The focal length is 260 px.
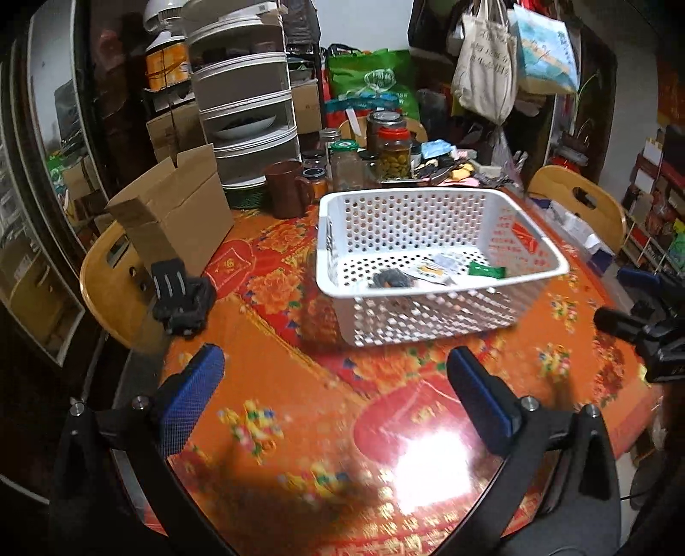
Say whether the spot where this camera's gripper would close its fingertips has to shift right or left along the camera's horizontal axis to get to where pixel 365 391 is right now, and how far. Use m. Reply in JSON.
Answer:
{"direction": "right", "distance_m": 0.036}

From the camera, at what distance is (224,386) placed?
0.298m

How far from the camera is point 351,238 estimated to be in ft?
1.420

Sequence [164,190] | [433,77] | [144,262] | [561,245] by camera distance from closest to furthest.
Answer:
[164,190]
[144,262]
[561,245]
[433,77]

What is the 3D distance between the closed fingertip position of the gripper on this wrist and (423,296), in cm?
13.7

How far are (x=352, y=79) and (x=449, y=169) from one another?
2.144 feet

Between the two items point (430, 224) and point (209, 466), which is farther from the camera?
point (430, 224)

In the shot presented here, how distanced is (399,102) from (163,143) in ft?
3.320

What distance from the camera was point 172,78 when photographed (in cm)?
71.8

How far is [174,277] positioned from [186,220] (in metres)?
0.119

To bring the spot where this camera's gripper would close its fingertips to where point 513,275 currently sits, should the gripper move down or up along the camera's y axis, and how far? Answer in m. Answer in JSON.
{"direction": "up", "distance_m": 0.026}

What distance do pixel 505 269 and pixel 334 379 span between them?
0.320m

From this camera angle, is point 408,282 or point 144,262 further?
point 144,262

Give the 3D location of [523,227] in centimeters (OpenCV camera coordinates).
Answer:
(28.0, -6.3, 31.7)

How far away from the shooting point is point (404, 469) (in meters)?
0.213

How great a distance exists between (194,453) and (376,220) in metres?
0.427

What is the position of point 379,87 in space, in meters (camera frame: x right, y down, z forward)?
(0.187, -0.772, 0.906)

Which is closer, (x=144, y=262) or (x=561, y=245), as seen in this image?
(x=144, y=262)

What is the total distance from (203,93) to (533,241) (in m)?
0.695

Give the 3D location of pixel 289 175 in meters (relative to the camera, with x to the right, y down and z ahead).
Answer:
(-0.096, -0.197, 0.518)

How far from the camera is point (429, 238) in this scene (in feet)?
1.440

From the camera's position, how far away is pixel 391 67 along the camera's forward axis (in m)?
0.848

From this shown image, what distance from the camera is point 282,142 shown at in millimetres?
566

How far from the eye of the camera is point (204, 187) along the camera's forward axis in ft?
1.477

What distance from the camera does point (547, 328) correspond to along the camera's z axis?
0.308 m

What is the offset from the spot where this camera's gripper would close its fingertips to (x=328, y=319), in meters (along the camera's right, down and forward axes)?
(-0.010, 0.036, 0.242)

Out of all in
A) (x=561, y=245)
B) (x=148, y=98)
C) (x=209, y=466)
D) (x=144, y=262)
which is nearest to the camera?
(x=209, y=466)
